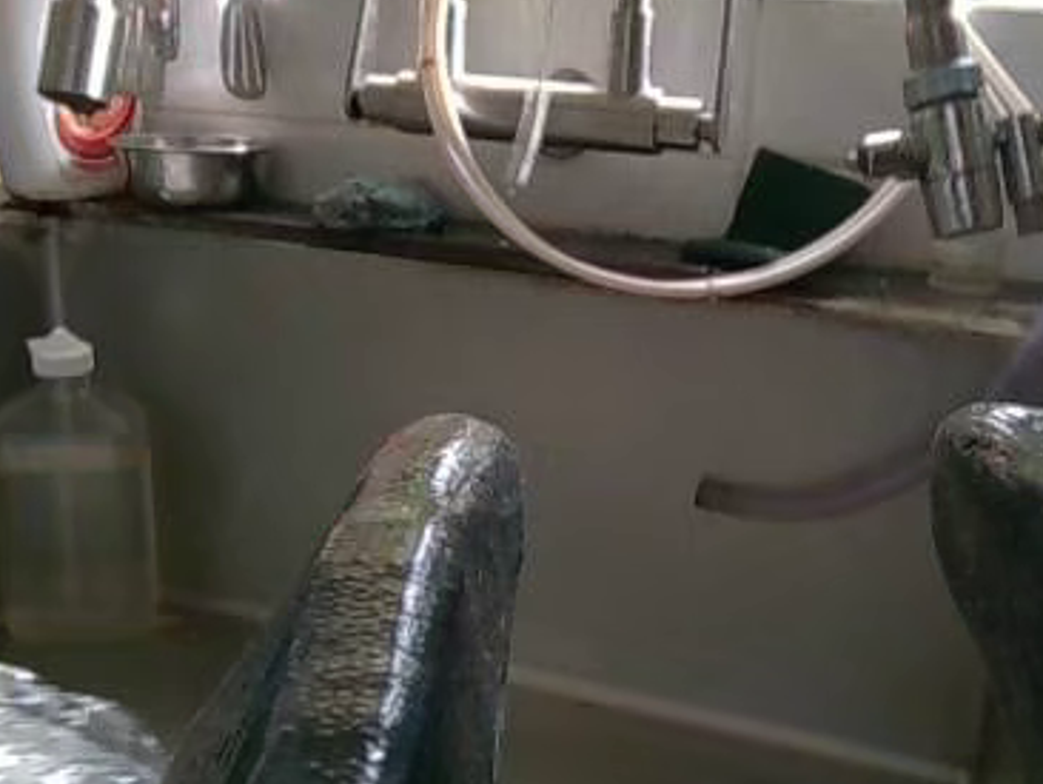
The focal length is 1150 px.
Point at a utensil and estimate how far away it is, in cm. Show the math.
Location: (180, 172)
Edges: (128, 170), (248, 175)
Size in pixels = √((248 - 128)² + (175 - 170)²) = 120 px
Real size ≈ 6.6 cm
Depth = focal length × real size / size in pixels = 1150 × 6.6 / 120 = 63.2 cm
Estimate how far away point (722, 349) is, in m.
0.51
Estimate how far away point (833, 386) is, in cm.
50.1
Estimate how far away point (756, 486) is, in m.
0.52
